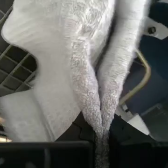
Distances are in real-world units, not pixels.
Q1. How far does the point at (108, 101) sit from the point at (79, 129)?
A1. Around 0.023 m

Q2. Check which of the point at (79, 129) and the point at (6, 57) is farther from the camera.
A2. The point at (6, 57)

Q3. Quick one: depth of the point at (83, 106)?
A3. Around 0.081 m

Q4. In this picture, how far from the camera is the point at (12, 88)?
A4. Around 0.268 m

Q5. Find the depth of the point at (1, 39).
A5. Around 0.215 m

